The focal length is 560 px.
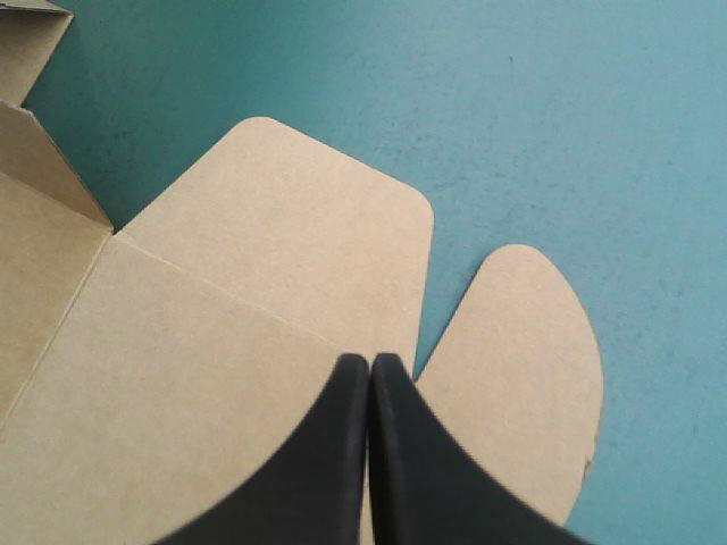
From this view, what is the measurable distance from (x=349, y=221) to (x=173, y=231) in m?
0.10

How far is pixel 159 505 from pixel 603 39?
35.9 centimetres

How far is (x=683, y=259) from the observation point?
31.3 centimetres

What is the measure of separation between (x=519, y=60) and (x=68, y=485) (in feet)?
1.13

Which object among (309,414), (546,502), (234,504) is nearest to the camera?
(234,504)

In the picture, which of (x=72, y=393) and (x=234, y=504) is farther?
(x=72, y=393)

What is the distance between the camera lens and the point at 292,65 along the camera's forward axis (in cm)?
33.7

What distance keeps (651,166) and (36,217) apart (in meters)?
0.35

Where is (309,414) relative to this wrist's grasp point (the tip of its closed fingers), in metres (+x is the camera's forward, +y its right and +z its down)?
(-0.031, -0.010, -0.005)

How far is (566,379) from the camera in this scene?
305mm

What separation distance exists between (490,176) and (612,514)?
0.19 meters

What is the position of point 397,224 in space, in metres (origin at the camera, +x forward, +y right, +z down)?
(0.321, 0.020, -0.012)

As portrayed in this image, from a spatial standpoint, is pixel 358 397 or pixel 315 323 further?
pixel 315 323

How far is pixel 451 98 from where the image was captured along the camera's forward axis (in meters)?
0.33

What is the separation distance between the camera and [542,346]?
0.31 metres

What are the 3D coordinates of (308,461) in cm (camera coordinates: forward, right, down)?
(7.8, -0.7, 3.0)

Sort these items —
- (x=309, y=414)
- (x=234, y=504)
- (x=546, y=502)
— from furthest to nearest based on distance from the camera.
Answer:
(x=546, y=502) > (x=309, y=414) > (x=234, y=504)

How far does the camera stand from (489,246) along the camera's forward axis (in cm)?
31.8

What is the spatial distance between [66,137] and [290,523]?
0.33 metres

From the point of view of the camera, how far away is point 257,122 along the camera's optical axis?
33.2 centimetres

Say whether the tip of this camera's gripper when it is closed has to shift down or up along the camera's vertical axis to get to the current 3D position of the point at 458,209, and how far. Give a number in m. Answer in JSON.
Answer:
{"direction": "up", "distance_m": 0.053}

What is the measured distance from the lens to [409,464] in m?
0.08

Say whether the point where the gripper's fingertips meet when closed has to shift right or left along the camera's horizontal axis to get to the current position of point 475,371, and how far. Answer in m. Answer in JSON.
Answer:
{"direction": "right", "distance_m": 0.060}

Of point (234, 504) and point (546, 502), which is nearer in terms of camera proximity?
point (234, 504)

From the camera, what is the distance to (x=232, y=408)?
30.5 cm

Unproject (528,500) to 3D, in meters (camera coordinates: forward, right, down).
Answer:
(0.296, 0.087, 0.133)

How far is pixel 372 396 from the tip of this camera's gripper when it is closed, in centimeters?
2.3
